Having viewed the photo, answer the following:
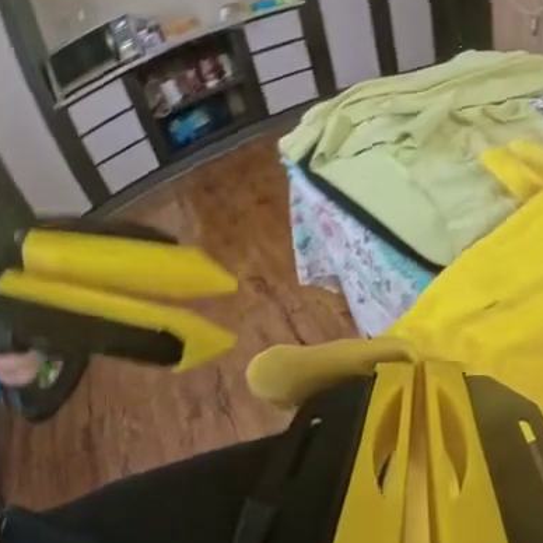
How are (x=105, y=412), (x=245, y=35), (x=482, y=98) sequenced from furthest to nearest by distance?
(x=245, y=35) → (x=105, y=412) → (x=482, y=98)

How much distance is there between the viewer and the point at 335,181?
2.059 ft

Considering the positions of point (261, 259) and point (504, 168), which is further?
point (261, 259)

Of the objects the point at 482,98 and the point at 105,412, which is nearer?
the point at 482,98

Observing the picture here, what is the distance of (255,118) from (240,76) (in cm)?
33.4

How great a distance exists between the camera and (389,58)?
2925mm

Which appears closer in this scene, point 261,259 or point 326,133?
point 326,133

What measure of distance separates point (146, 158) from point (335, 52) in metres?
1.53

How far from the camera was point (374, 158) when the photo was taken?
1.840 feet

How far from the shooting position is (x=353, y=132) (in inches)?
25.33

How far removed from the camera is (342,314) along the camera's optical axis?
1240mm

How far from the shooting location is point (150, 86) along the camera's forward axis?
2801 mm

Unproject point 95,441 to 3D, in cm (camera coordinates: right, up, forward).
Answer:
(-65.6, -53.6, 129.0)

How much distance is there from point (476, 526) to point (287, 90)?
10.370 ft

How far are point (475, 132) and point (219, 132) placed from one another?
2.72 metres

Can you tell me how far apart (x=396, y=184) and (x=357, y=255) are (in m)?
0.15

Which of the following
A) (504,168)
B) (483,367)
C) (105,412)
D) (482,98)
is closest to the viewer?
(483,367)

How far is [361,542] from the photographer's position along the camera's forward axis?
0.190 feet

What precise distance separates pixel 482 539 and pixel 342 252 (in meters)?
0.65

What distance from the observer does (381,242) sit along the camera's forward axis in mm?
500

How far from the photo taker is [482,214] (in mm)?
345

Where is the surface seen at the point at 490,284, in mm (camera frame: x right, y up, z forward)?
(181, -5, 297)

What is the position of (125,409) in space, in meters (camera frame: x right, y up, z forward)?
(-0.538, -0.441, 1.337)
